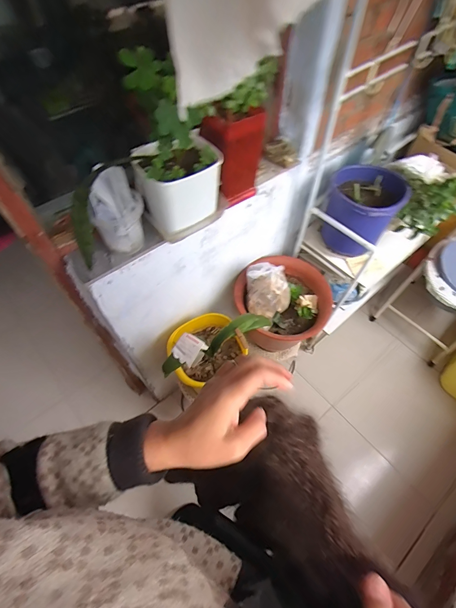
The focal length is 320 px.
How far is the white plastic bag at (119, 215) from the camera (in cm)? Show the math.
Opposite edges: (95, 177), (140, 248)
Physical size ≈ 16.9 cm
Apparent size = √((140 − 95)² + (248 − 177)²) = 84 px
Depth = focal length × physical size ÷ apparent size = 320 × 16.9 ÷ 84 = 64.4 cm
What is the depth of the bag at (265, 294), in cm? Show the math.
Opposite edges: (268, 262), (269, 319)
Physical size ≈ 17.8 cm
Apparent size = √((269 − 268)² + (319 − 262)²) = 57 px
Depth = focal length × physical size ÷ apparent size = 320 × 17.8 ÷ 57 = 99.9 cm
